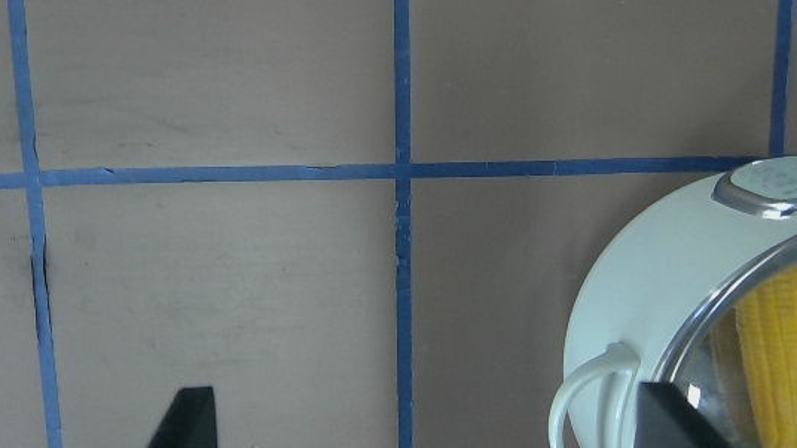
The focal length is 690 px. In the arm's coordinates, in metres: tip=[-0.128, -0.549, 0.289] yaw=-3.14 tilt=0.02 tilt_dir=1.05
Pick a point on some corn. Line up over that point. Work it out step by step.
Corn: pixel (787, 320)
Spot straight below the gripper: (391, 186)
Error right in the picture ≈ 0.205 m
Error up in the picture ≈ -0.056 m
Picture right, in the arm's axes = (cos(yaw), sin(yaw)) = (cos(-3.14), sin(-3.14)) = (-1.000, -0.002)
Picture up, in the arm's axes = (-sin(yaw), cos(yaw)) = (0.002, -1.000)
Move = error right × picture right + error up × picture up = 0.205 × (-1.000, -0.002) + (-0.056) × (0.002, -1.000) = (-0.205, 0.056) m
New position = tip + move = (-0.128, -0.549) + (-0.205, 0.056) = (-0.333, -0.493) m
Length of the move = √((-0.205)² + 0.056²) = 0.213 m
Lined up already (within 0.02 m)? 0.213 ≥ 0.02, so no
